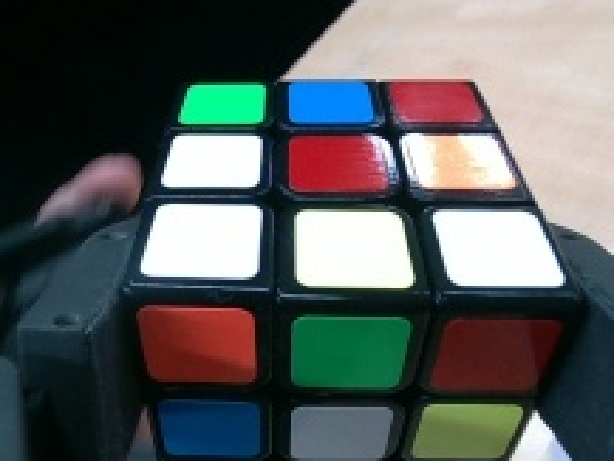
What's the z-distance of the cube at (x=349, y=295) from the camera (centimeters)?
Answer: 7.7 cm
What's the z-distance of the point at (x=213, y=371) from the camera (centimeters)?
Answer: 8.5 cm
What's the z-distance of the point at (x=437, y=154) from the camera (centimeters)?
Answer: 10.0 cm
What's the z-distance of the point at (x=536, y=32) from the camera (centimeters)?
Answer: 36.0 cm
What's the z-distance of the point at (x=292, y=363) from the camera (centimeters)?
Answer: 8.3 cm
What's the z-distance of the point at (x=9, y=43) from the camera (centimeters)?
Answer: 83.0 cm
